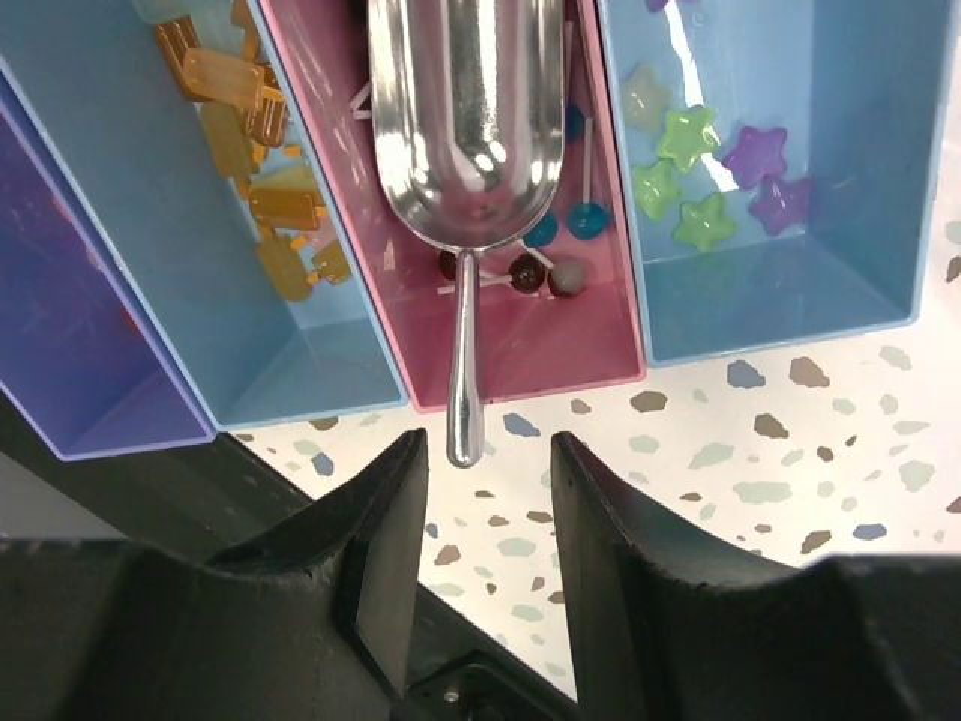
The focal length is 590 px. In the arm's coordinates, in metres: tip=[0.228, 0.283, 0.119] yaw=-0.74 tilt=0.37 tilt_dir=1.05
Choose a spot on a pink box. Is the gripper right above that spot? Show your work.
Pink box: pixel (545, 344)
Spot straight below the gripper: (510, 293)
Gap right in the picture ≈ 0.014 m
Gap up in the picture ≈ -0.005 m
Picture right, in the arm's axes = (cos(yaw), sin(yaw)) = (cos(-0.74), sin(-0.74)) = (0.738, -0.674)
Picture up, in the arm's axes = (-sin(yaw), cos(yaw)) = (0.674, 0.738)
Move = gap right · picture right + gap up · picture up = 0.014 · (0.738, -0.674) + (-0.005) · (0.674, 0.738) = (0.007, -0.013) m
New position = tip + move = (0.228, 0.283) + (0.007, -0.013) = (0.235, 0.270) m
Distance to move = √(0.007² + (-0.013)²) = 0.015 m
Lined up (within 0.02 m)? 0.015 < 0.02, so yes
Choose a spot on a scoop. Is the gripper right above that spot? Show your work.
Scoop: pixel (466, 71)
Spot straight below the gripper: (510, 293)
Gap right in the picture ≈ -0.010 m
Gap up in the picture ≈ 0.081 m
Picture right, in the arm's axes = (cos(yaw), sin(yaw)) = (cos(-0.74), sin(-0.74)) = (0.738, -0.674)
Picture up, in the arm's axes = (-sin(yaw), cos(yaw)) = (0.674, 0.738)
Move = gap right · picture right + gap up · picture up = -0.010 · (0.738, -0.674) + 0.081 · (0.674, 0.738) = (0.047, 0.067) m
New position = tip + move = (0.228, 0.283) + (0.047, 0.067) = (0.275, 0.350) m
Distance to move = √(0.047² + 0.067²) = 0.082 m
Lined up (within 0.02 m)? 0.082 ≥ 0.02, so no
